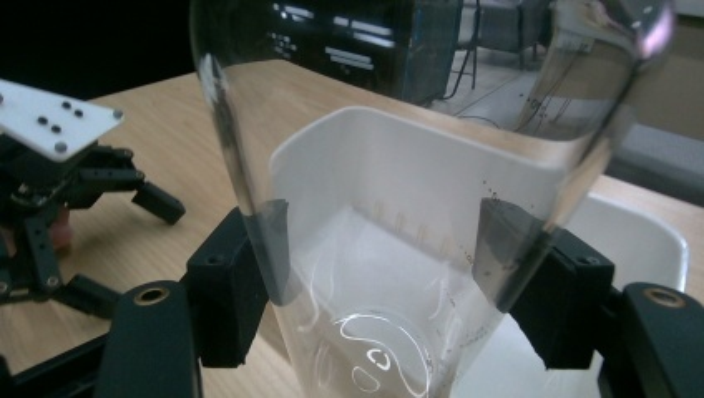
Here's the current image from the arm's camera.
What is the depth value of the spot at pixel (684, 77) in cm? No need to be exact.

120 cm.

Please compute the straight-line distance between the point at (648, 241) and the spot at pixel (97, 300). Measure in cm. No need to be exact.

33 cm.

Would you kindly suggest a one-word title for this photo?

Grasp

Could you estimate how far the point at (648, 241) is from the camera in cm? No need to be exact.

20 cm.

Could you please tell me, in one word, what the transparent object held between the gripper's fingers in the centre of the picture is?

Cup

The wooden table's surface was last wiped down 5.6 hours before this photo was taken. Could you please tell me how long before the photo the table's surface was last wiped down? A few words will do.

5.6 hours before

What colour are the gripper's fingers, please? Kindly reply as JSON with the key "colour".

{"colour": "black"}

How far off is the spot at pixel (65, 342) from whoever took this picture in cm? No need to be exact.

23 cm.

